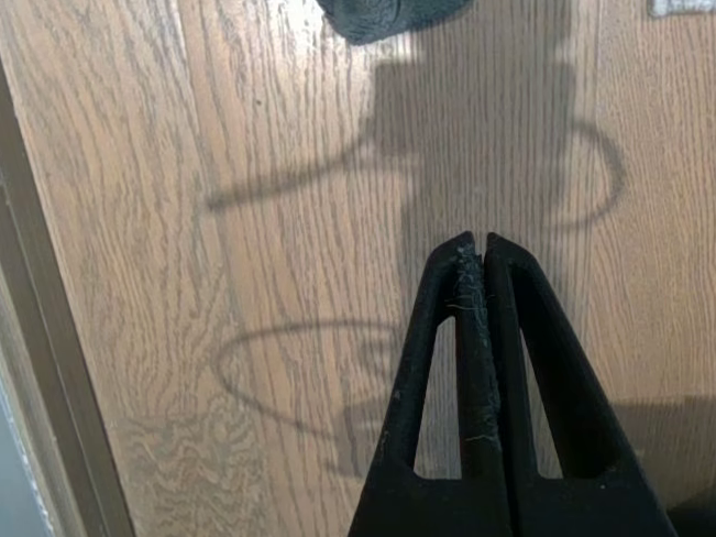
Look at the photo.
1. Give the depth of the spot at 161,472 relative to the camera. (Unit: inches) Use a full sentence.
Along the camera's viewing axis, the spot at 161,472 is 23.0 inches out.
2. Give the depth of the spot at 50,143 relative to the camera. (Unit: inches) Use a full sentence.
Along the camera's viewing axis, the spot at 50,143 is 19.2 inches out.
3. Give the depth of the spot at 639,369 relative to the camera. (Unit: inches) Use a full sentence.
Along the camera's viewing axis, the spot at 639,369 is 20.3 inches out.
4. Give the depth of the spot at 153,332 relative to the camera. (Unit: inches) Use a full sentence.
Along the camera's viewing axis, the spot at 153,332 is 21.1 inches out.
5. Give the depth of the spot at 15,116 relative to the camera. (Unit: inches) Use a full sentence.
Along the camera's viewing axis, the spot at 15,116 is 18.9 inches out.
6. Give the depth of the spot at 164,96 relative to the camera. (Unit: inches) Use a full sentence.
Along the camera's viewing axis, the spot at 164,96 is 18.6 inches out.
